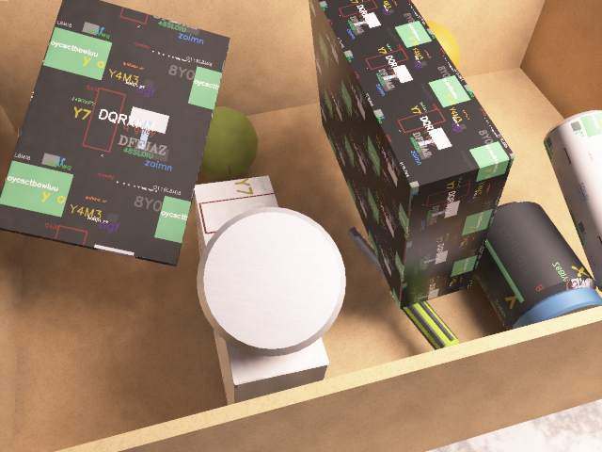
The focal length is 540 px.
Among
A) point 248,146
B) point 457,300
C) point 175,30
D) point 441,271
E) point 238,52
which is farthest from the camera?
point 238,52

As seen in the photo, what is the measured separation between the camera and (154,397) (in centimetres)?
41.1

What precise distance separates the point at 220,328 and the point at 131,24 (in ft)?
0.833

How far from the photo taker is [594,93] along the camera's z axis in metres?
0.559

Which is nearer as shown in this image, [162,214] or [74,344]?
[162,214]

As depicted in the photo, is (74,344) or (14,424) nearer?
(14,424)

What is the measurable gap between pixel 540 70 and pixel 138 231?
0.507m

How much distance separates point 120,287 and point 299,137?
249mm

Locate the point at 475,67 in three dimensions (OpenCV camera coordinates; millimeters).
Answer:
(212, -192, 650)

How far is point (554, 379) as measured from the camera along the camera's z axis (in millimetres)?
330

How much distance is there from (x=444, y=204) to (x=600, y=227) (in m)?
0.155

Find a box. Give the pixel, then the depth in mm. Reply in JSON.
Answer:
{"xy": [408, 143], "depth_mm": 303}

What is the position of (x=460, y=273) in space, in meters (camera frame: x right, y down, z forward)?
(0.117, 0.035, 0.394)

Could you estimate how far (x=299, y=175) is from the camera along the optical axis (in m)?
0.555

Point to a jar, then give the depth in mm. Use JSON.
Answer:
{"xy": [532, 268], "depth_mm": 400}

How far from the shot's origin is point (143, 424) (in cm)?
39.9

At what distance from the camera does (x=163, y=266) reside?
486 millimetres

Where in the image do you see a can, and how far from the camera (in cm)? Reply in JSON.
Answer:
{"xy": [271, 282], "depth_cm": 30.1}

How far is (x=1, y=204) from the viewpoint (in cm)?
36.6

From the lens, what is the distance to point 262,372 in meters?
0.318
